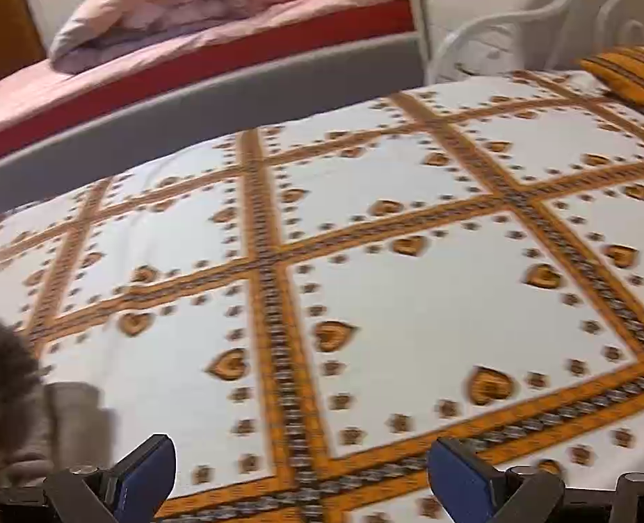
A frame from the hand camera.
### Point [347, 281] — depth? (Unit: meters)
0.343

### how much behind point [387, 494] is point [79, 389]
(Unit: meters)
0.089

### which one is more distant point [642, 399] or point [252, 399]
point [252, 399]

### Which one is deeper in the image, point [582, 104] or point [117, 114]?
point [117, 114]

### How far is it from point [347, 281] over to point [582, 104]? (Unit: meters)
0.413

### What's the 3D distance point [387, 494] to point [252, 399]? (Unit: meters)
0.096

